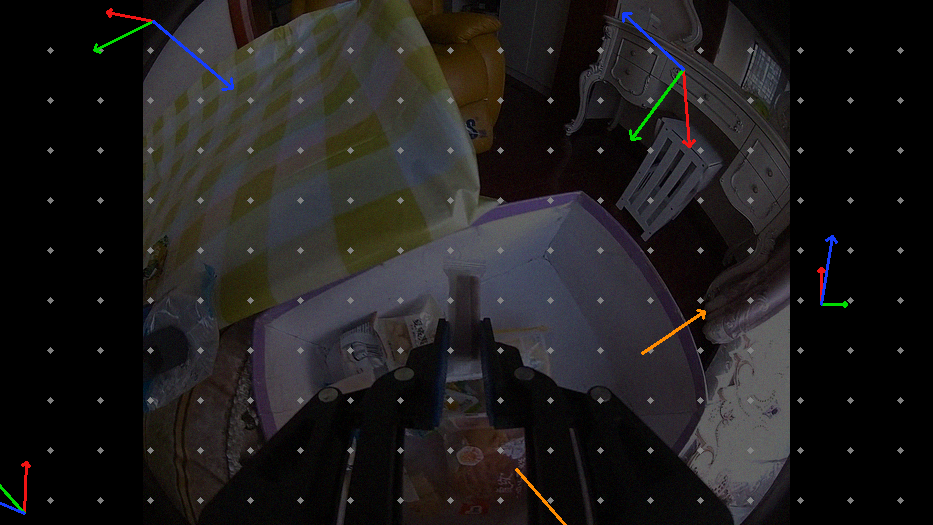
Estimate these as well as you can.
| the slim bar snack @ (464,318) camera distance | 12.3 cm |
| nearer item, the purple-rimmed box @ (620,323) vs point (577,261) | the purple-rimmed box @ (620,323) |
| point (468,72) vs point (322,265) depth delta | 57.8 cm |
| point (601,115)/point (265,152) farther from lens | point (601,115) |
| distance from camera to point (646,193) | 78.3 cm |
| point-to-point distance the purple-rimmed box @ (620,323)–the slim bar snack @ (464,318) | 18.3 cm |
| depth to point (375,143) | 18.2 cm |
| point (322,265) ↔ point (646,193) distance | 108.5 cm |
